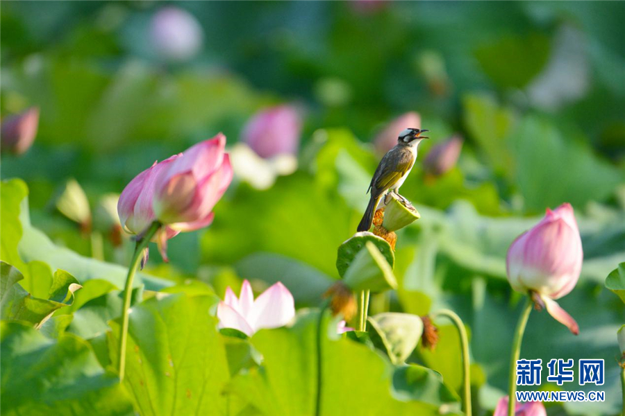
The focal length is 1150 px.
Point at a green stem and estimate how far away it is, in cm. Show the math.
Location: (130, 291)
Edges: (120, 381), (152, 223)
Span in the image = √((152 - 120)² + (381 - 223)²) = 161 px
Physical span ≈ 22.5 cm
Distance = focal length × physical span / span in the image = 1150 × 22.5 / 161 = 160.7 cm
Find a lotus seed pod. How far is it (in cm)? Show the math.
Location: (357, 246)
Edges: (337, 256), (388, 243)
Span in the image = √((388 - 337)² + (256 - 243)²) = 53 px
Physical span ≈ 7.3 cm
Distance = focal length × physical span / span in the image = 1150 × 7.3 / 53 = 158.4 cm
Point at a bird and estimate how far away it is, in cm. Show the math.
Location: (392, 172)
Edges: (357, 230), (417, 129)
Span in the image = √((417 - 357)² + (230 - 129)²) = 117 px
Physical span ≈ 17.5 cm
Distance = focal length × physical span / span in the image = 1150 × 17.5 / 117 = 172.0 cm
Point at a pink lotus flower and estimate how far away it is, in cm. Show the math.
Location: (548, 262)
Edges: (549, 313), (551, 211)
Span in the image = √((551 - 549)² + (313 - 211)²) = 102 px
Physical span ≈ 15.2 cm
Distance = focal length × physical span / span in the image = 1150 × 15.2 / 102 = 171.4 cm
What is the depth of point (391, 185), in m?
1.709
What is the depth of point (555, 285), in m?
1.691
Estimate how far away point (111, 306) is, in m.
1.842
